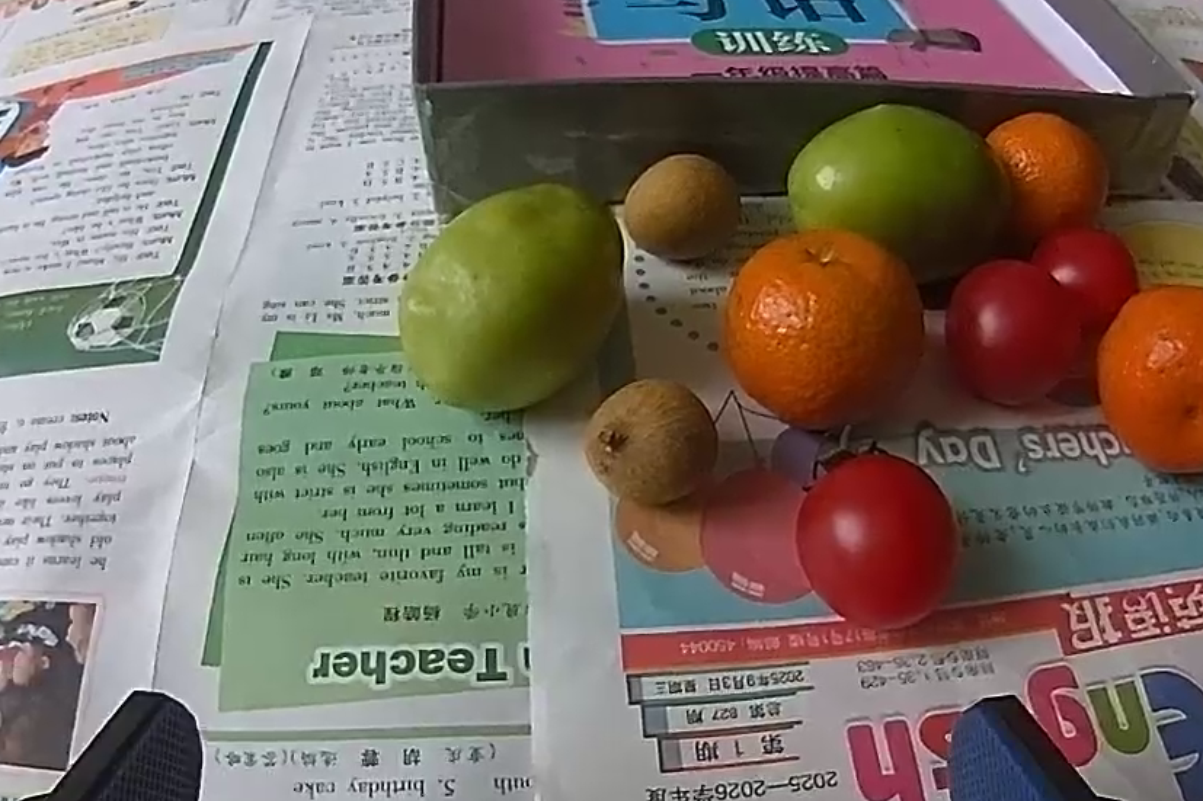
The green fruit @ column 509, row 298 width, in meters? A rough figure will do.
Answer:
Close to 0.05 meters.
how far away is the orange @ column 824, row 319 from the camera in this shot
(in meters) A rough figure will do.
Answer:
I'd estimate 0.16 meters.
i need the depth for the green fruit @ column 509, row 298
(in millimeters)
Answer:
The camera is 164 millimeters from the green fruit @ column 509, row 298.
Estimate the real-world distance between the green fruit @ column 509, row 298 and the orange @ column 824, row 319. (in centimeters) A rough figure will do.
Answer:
Somewhere around 6 centimeters.
